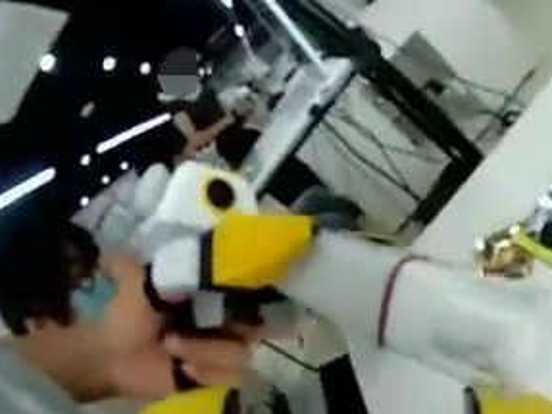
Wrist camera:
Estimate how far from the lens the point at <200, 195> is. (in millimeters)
It's roughly 255 millimeters from the lens.
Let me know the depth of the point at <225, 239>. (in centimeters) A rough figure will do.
That's 16 centimeters.
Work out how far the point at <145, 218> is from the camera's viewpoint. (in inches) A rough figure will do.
I'd estimate 11 inches.
